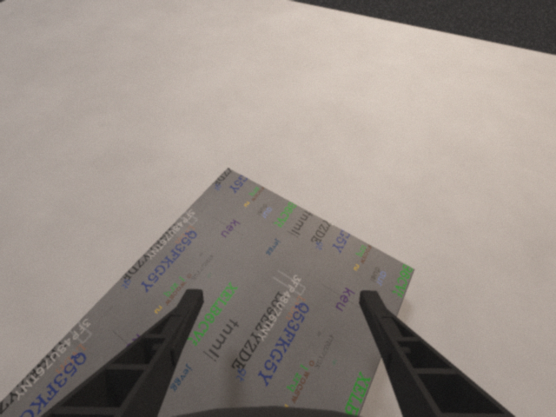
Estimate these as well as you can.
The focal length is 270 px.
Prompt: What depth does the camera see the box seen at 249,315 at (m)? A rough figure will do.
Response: About 0.15 m.

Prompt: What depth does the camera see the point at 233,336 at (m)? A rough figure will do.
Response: About 0.14 m.

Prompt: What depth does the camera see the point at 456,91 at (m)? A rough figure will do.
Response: About 0.32 m.

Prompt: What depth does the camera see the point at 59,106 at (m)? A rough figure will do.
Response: About 0.29 m.

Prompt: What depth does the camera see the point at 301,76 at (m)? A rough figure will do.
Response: About 0.33 m.

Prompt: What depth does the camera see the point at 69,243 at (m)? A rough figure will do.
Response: About 0.21 m.

